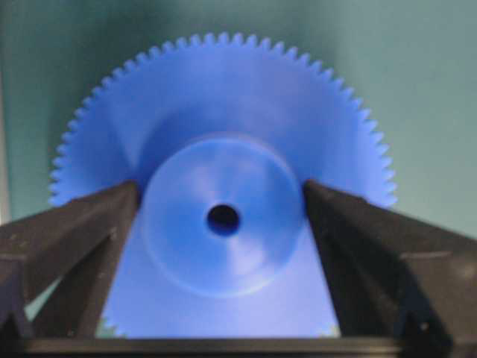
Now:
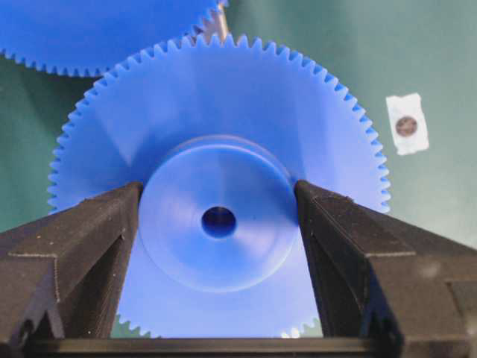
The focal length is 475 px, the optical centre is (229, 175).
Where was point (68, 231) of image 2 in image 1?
on the gripper
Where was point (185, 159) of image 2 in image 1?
moved
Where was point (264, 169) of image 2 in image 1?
moved
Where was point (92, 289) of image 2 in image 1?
on the gripper
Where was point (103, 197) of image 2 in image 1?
moved
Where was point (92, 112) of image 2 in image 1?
moved
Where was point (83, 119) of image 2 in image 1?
moved
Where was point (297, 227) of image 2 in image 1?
moved
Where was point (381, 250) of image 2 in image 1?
on the gripper
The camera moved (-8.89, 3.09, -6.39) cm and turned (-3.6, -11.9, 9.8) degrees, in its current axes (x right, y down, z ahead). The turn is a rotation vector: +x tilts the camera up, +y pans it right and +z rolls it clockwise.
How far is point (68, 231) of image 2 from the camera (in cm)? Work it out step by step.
Same point in image 1: it moves with the camera, so can't triangulate
Estimated depth ≈ 11.4 cm
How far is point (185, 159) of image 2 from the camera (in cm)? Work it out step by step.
Same point in image 1: it moved, so can't triangulate
Estimated depth ≈ 15.2 cm
